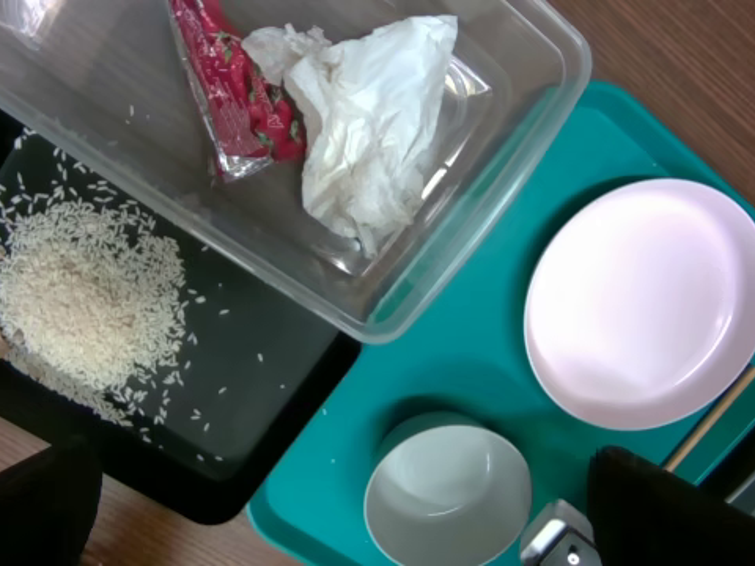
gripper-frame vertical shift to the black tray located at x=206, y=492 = Down by 23.9 centimeters
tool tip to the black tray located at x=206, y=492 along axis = 20.6 centimeters
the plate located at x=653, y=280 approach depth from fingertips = 27.3 centimeters
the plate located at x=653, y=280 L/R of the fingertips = Right
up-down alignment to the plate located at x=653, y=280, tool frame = Down by 9.2 centimeters
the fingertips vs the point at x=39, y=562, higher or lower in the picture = Higher
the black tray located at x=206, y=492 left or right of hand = Left
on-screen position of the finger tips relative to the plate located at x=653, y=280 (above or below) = Below
